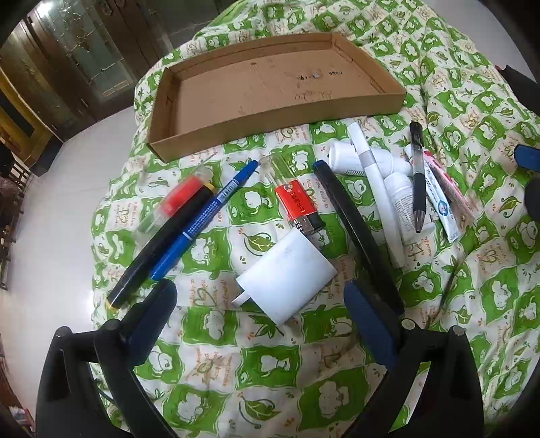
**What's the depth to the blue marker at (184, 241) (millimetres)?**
168

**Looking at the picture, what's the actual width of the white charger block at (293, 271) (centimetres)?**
5.6

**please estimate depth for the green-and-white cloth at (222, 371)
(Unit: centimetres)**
12.3

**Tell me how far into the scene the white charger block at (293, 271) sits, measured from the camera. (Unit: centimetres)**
13.7

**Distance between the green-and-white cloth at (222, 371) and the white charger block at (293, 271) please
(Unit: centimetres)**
9.4

